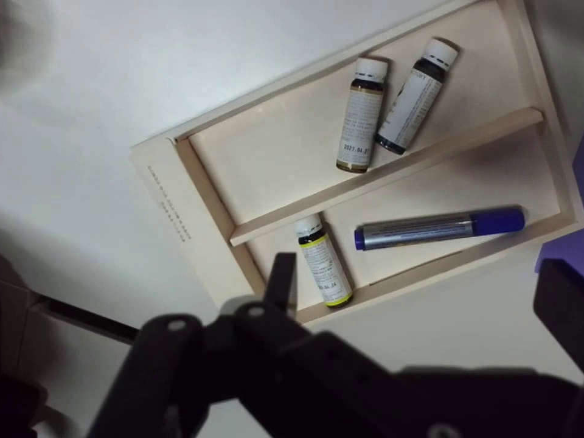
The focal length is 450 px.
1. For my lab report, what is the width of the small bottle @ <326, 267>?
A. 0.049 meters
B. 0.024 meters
B. 0.024 meters
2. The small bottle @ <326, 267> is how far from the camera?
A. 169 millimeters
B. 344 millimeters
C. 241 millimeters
B. 344 millimeters
